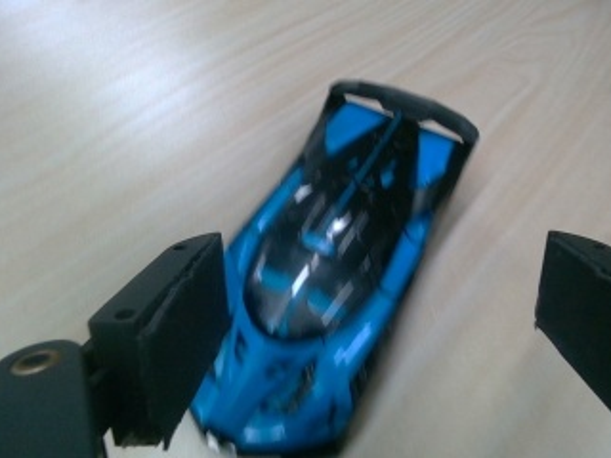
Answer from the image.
### The surface at 348,252 — depth? In cm, please. Tell me briefly.
That's 15cm.

### From this vantage point, how far off is the surface at 60,176? In cm, please. Tell me briefly.
Roughly 20cm from the viewpoint.

### What's the depth of the surface at 331,71 in this frame? In cm, please. Tell me briefly.
24cm from the camera.

### checking depth order, the surface at 482,218 or the surface at 476,96 nearer the camera? Tell me briefly.
Pretty sure it's the surface at 482,218.

### What's the distance from my viewpoint to the surface at 233,123? In cm, please. Tell me briefly.
Estimated at 22cm.

### How far does the surface at 548,155 lie from the point of view of this shot? In cm, please. Tell me briefly.
20cm, roughly.

